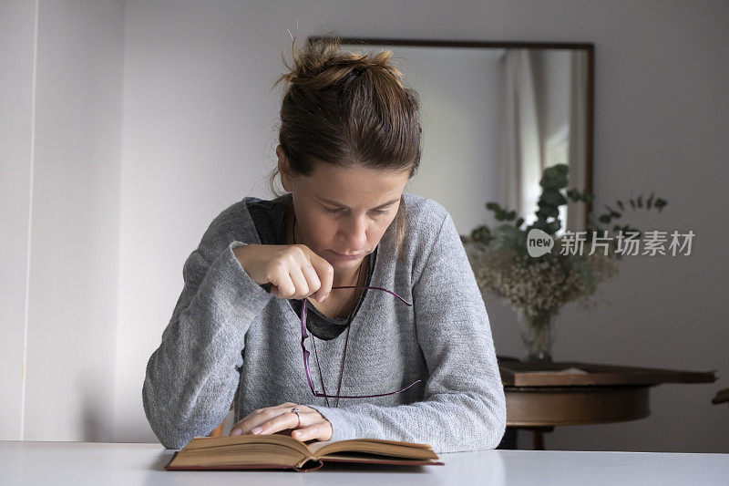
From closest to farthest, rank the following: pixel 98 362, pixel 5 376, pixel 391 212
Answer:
pixel 391 212
pixel 5 376
pixel 98 362

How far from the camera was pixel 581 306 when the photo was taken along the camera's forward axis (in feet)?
10.1

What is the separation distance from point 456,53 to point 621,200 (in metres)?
0.90

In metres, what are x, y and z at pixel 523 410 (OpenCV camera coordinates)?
(0.43, 0.45, 2.03)

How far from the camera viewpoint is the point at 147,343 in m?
3.00

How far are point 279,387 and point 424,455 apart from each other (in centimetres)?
49

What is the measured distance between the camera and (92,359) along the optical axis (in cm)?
264

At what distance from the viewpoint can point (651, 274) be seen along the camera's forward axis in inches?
121

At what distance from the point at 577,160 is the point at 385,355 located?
6.68ft

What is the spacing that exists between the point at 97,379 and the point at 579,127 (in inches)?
82.4

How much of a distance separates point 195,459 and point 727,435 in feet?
9.25

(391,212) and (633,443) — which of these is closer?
(391,212)

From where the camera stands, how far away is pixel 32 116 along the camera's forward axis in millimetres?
1923

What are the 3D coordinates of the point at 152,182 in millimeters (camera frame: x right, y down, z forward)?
(-848, -241, 3039)

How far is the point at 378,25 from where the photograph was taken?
312cm

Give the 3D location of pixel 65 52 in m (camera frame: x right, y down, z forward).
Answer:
(-0.88, -0.56, 2.24)

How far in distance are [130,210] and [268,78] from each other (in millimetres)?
765

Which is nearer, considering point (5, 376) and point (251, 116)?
point (5, 376)

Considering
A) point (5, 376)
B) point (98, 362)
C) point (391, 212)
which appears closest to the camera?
point (391, 212)

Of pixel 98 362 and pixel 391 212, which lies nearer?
pixel 391 212

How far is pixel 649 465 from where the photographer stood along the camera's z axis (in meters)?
0.89

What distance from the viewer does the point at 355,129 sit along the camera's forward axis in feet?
3.68

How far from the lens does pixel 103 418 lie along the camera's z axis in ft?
9.20
